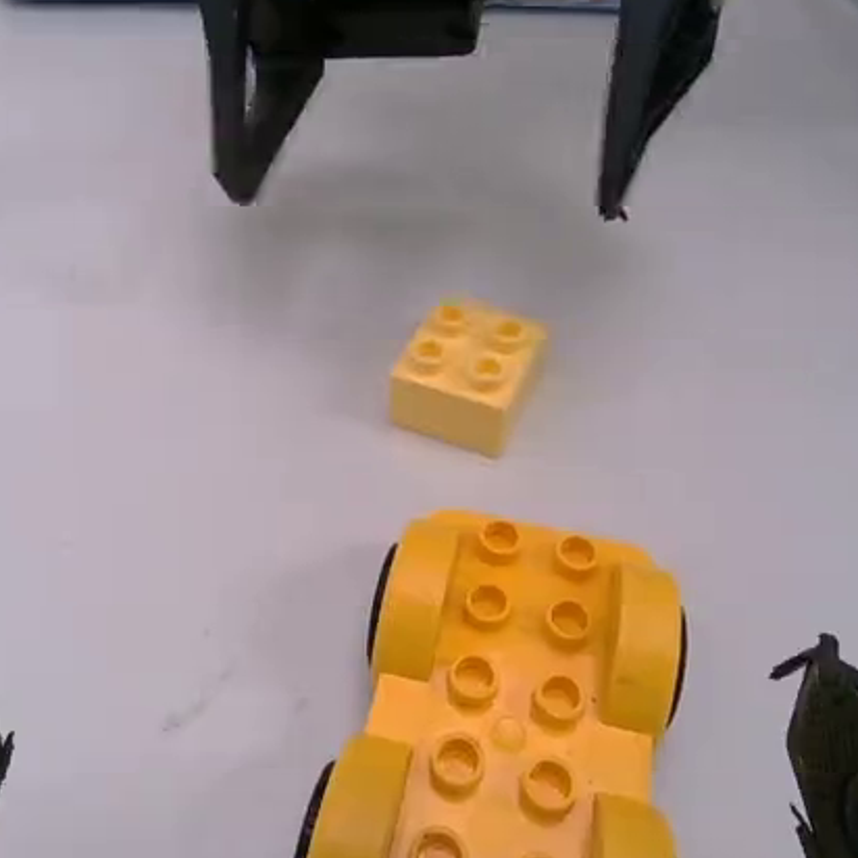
Question: What lateral offset do the fingertips have to make up to be aligned with the block at pixel (467, 369)? Give it in mm.
Answer: Right 20 mm.

Question: How far should I advance the hand so its fingertips are level with the block at pixel (467, 369)? Give it in mm.
Answer: 127 mm.

